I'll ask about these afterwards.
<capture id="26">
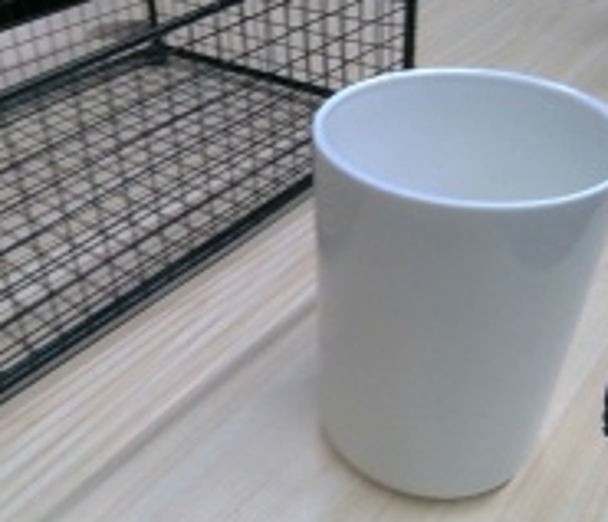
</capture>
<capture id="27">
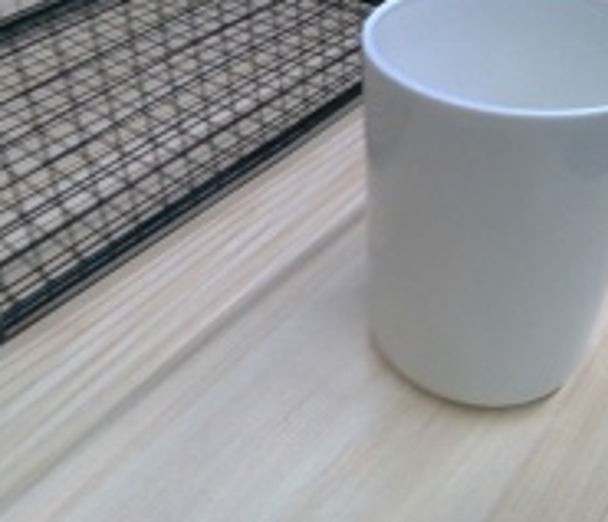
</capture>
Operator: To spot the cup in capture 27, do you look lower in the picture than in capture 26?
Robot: no
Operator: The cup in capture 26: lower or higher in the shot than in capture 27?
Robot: lower
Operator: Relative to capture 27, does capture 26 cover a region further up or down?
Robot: up
